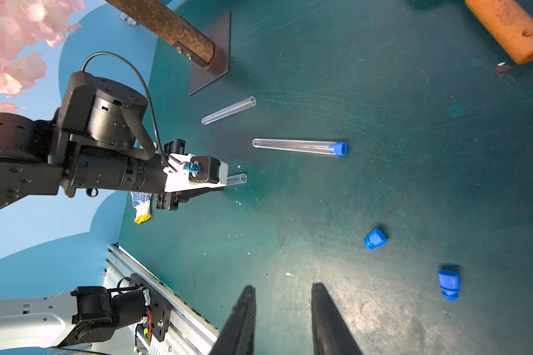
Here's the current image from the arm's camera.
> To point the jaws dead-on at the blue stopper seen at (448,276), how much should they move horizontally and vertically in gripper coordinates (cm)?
14.9 cm to the right, 6.9 cm down
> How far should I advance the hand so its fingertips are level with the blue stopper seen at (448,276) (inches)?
2.8 in
